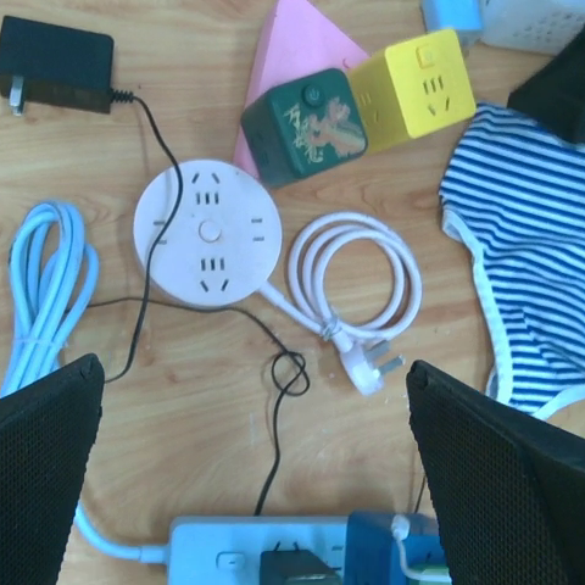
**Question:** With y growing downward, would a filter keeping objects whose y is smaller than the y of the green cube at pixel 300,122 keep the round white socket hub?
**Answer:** no

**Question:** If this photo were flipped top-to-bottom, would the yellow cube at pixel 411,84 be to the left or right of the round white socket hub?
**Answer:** right

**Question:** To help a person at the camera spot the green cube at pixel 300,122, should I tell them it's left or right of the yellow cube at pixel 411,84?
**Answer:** left

